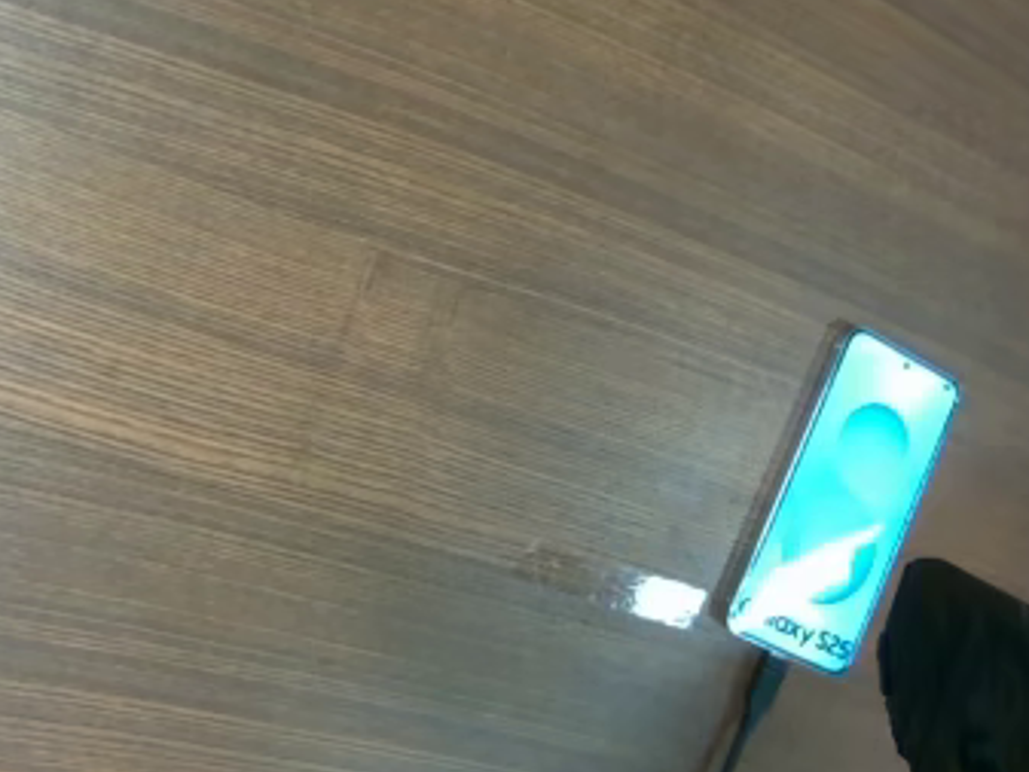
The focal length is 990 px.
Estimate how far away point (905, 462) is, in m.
0.449
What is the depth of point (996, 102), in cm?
46.9
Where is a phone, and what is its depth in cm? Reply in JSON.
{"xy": [880, 413], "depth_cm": 44.5}
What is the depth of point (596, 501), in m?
0.412
